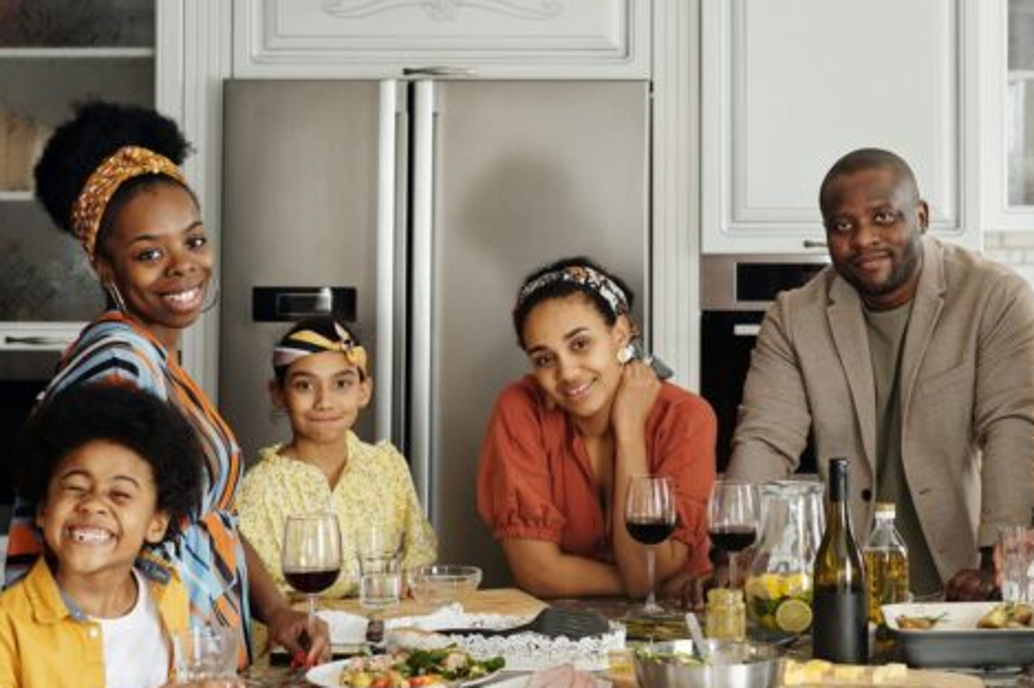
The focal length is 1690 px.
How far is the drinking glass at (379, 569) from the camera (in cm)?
227.5
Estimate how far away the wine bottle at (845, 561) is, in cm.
210.5
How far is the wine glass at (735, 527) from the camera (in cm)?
231.8
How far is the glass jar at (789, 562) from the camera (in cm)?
227.5
